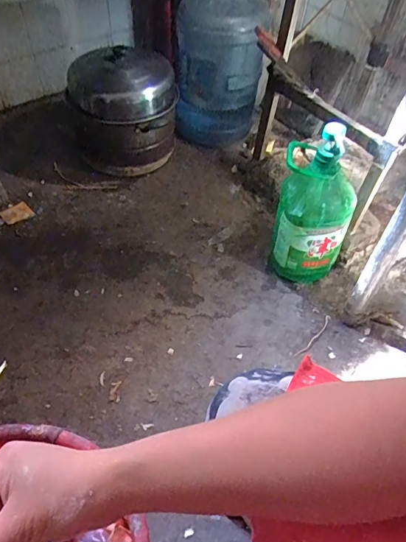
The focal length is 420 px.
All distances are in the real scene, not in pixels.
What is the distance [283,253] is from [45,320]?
597 millimetres

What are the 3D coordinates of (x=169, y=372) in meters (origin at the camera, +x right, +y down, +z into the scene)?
(-0.074, 0.227, 0.918)

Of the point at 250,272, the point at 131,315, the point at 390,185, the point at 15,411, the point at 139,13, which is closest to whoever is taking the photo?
the point at 15,411

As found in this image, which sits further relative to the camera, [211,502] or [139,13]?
[139,13]

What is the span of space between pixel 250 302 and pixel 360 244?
33.2 centimetres

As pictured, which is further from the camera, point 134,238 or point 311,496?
point 134,238

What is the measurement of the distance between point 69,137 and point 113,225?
0.323 meters

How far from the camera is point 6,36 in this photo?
1427 millimetres

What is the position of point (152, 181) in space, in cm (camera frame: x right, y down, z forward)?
(-15.8, -27.5, 134.8)

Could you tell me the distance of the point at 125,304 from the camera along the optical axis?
1.041 m

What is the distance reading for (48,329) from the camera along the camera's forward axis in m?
0.975

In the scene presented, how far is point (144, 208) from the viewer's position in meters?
1.253

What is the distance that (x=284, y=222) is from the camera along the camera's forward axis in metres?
1.001

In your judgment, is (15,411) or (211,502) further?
(15,411)

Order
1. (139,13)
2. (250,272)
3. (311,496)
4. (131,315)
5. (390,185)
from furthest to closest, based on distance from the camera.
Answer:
(139,13), (390,185), (250,272), (131,315), (311,496)

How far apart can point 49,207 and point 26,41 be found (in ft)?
2.110

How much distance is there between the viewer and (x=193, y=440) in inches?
10.81

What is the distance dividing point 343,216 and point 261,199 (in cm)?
40.6

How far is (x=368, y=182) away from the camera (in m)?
1.021

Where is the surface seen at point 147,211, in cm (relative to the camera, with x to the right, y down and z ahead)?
(-16.4, -16.9, 124.4)

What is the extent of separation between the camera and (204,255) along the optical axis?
1163mm

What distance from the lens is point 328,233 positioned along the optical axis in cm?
98.5

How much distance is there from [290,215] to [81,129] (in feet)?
2.267
